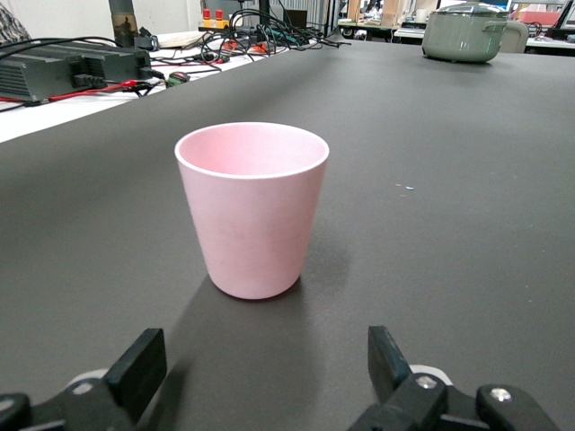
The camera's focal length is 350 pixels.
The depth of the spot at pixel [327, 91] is 66.9 cm.
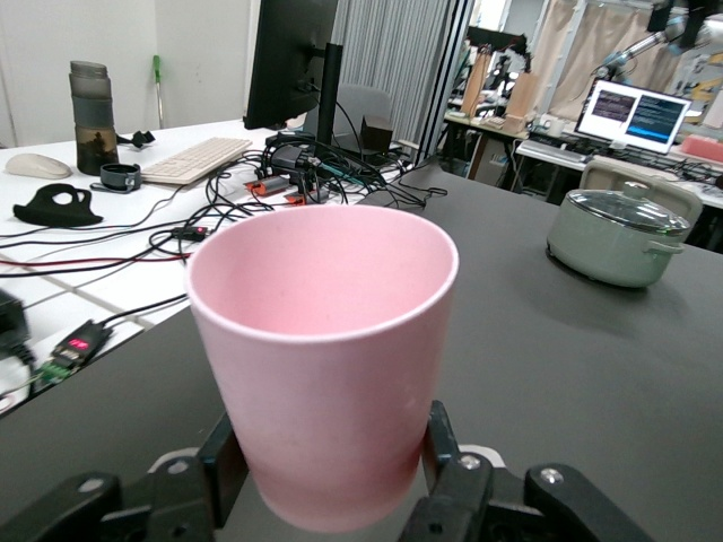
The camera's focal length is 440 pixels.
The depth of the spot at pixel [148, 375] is 45.8 cm.
